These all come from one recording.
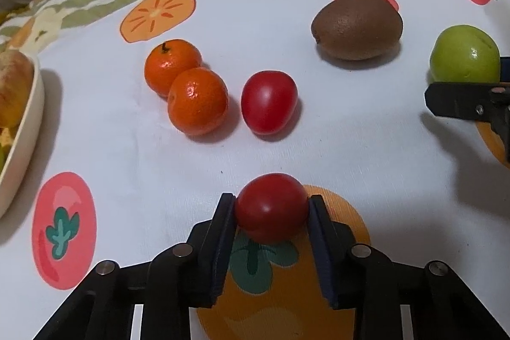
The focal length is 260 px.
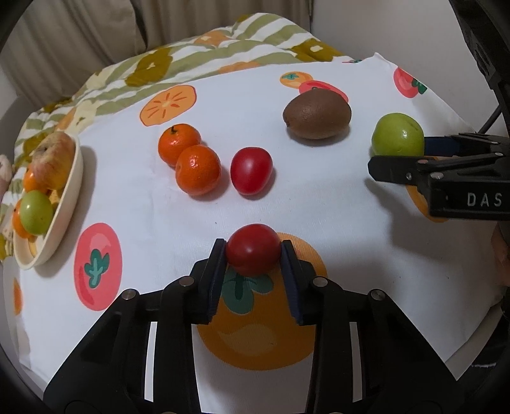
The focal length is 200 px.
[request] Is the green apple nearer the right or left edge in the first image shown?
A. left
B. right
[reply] B
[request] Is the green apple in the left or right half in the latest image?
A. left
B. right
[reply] B
